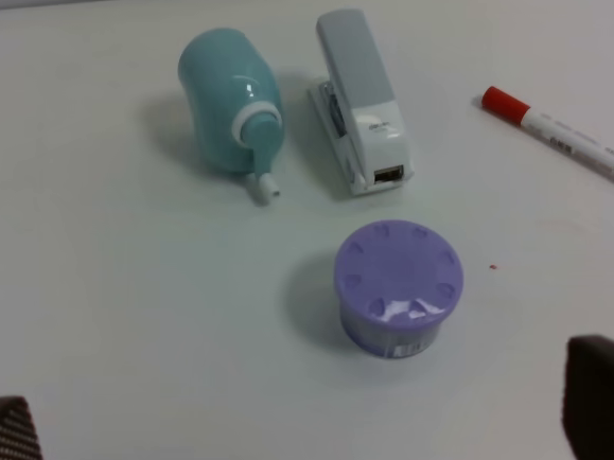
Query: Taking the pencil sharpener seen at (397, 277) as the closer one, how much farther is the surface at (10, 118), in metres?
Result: 0.164
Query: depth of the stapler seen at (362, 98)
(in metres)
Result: 0.442
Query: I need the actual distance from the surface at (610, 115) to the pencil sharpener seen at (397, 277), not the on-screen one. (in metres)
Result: 0.283
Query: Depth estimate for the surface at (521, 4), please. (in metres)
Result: 0.629
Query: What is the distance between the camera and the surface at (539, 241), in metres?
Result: 0.453
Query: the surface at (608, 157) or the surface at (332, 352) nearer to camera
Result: surface at (332, 352)
